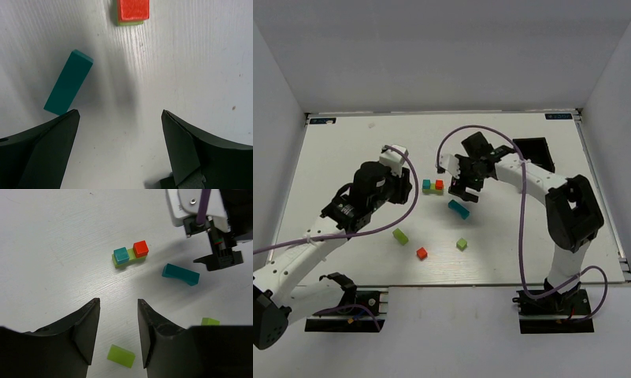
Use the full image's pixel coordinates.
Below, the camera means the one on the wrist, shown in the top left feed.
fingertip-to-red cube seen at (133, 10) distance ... 9.3 cm
